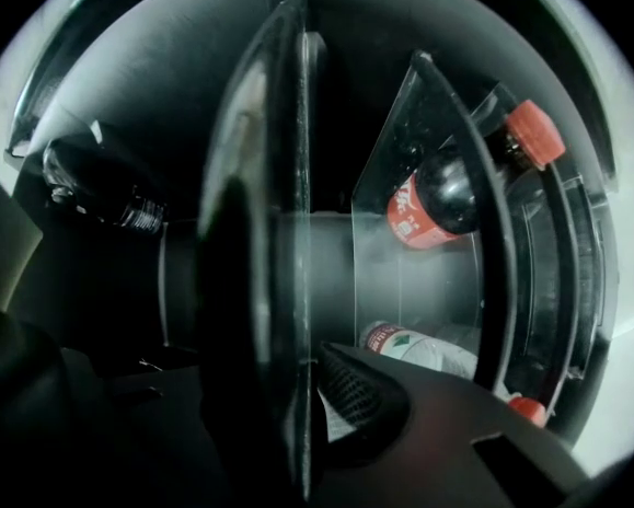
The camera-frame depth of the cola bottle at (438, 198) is 0.08 meters.
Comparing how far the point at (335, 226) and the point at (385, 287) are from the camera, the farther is the point at (335, 226).
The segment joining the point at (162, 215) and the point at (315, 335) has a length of 0.33 meters.
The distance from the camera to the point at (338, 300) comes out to 0.26 meters.
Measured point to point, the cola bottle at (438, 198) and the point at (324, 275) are 0.21 meters apart.
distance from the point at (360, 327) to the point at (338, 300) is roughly 0.06 meters
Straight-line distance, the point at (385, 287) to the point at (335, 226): 0.13 meters.
